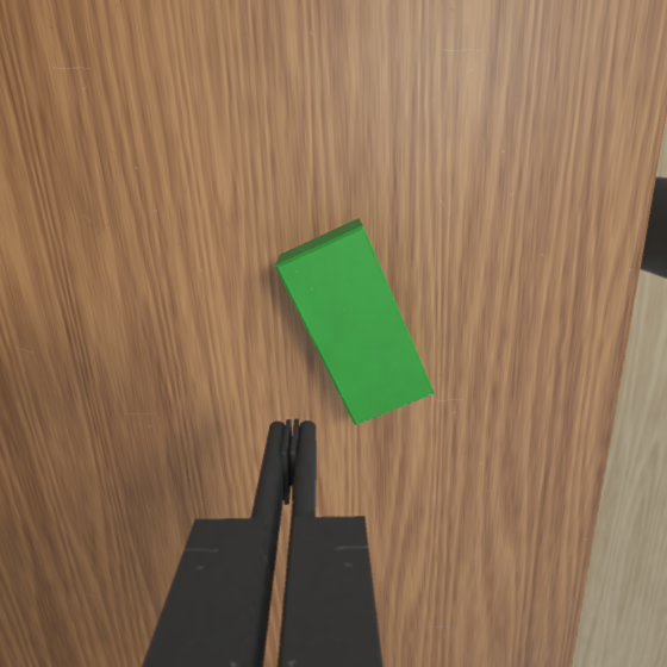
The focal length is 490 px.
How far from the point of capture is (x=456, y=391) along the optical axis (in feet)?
0.913

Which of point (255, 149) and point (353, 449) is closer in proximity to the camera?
point (255, 149)

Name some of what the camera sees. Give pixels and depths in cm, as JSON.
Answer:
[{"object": "block", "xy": [354, 322], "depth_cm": 23.1}]

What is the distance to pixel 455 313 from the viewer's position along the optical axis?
263 millimetres

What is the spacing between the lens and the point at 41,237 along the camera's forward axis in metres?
0.246

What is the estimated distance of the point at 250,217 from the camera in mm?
244

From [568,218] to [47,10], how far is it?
0.259 metres

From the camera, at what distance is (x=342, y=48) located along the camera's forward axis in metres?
0.220

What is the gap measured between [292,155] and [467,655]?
0.355m

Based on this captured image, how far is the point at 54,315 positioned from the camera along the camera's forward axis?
260 millimetres

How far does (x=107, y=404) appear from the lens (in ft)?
0.912

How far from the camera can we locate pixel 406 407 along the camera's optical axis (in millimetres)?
281

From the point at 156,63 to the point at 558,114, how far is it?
0.187m

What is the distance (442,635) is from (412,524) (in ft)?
0.326

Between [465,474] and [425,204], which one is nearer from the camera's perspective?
[425,204]

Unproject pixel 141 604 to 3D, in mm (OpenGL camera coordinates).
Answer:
(-129, -182, -329)

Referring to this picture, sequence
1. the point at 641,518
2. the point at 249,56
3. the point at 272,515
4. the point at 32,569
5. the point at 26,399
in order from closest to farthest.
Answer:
the point at 272,515 → the point at 249,56 → the point at 26,399 → the point at 32,569 → the point at 641,518

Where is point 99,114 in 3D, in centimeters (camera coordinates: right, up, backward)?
(-10.9, 10.2, -22.8)
